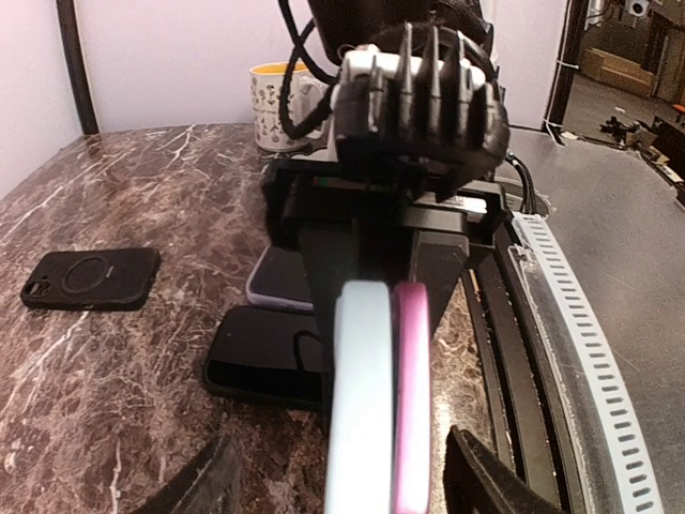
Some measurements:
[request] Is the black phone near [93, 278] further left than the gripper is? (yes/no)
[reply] yes
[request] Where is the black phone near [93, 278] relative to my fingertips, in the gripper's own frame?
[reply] left: 227 mm, then down: 49 mm, then forward: 195 mm
